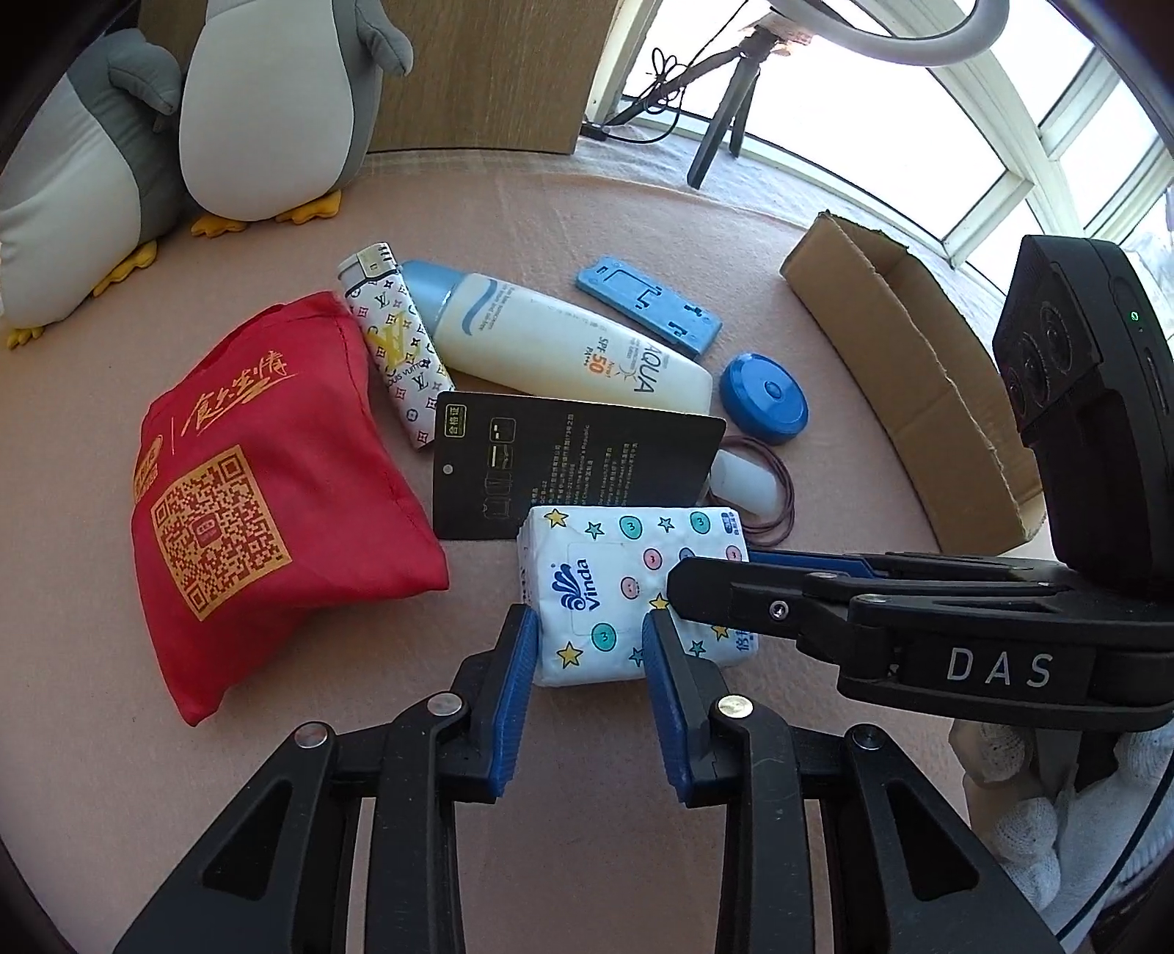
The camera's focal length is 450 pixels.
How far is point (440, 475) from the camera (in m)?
0.136
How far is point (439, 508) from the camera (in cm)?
14.0
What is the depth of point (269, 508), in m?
0.092
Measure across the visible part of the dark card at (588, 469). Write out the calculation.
Physical size ≈ 9.3 cm
Edge pixels: (433, 464), (706, 474)
Apparent size = sqrt((706 - 433)^2 + (474 - 464)^2) = 273 px
